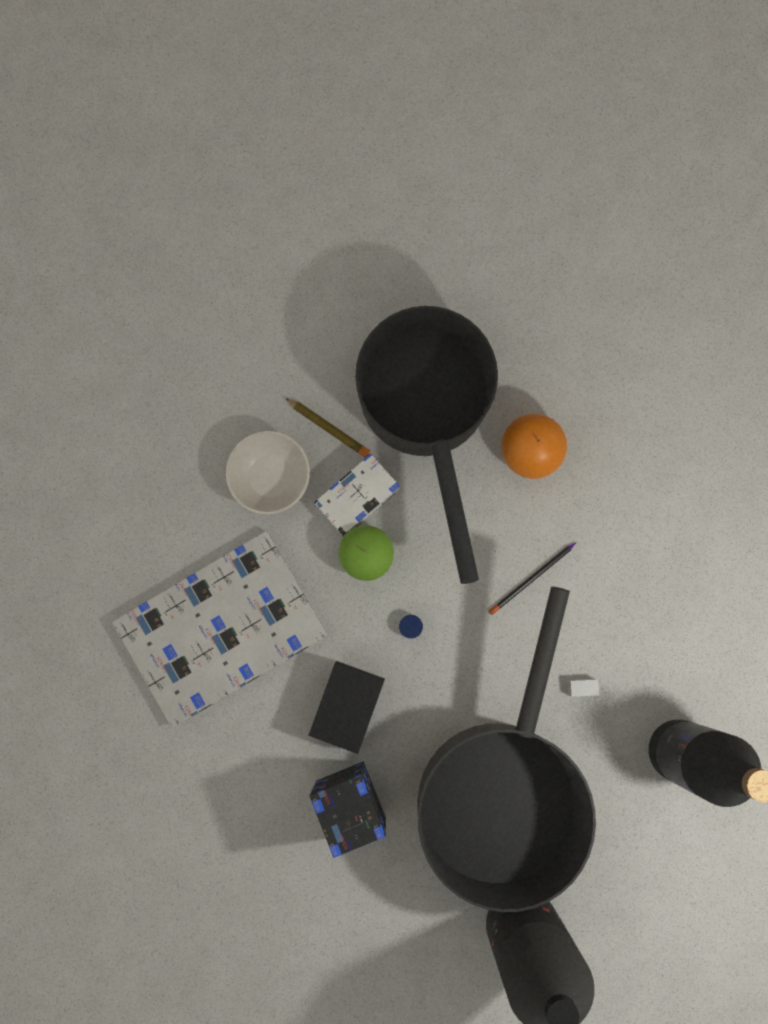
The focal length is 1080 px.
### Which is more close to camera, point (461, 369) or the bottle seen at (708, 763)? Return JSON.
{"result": "bottle seen at (708, 763)"}

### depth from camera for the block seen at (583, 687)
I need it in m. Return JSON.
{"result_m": 1.32}

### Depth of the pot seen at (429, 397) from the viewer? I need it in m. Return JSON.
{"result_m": 1.38}

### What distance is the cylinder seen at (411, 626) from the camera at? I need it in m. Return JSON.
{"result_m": 1.33}

